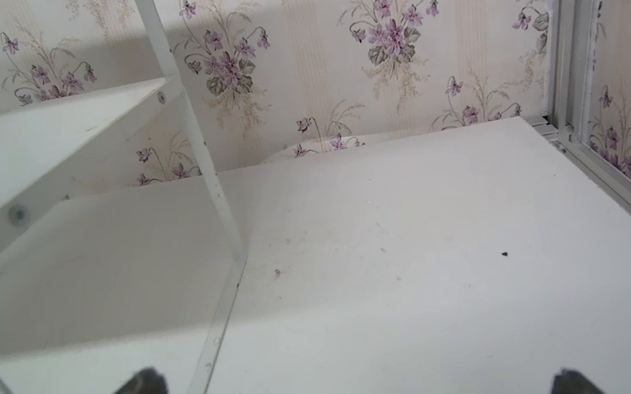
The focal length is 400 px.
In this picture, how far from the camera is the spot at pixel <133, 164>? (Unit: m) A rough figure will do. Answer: 0.61 m
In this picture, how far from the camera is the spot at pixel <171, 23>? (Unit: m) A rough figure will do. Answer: 0.52 m
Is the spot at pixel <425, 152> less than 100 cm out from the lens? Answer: Yes
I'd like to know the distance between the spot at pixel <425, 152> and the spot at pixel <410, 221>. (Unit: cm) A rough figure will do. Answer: 13 cm
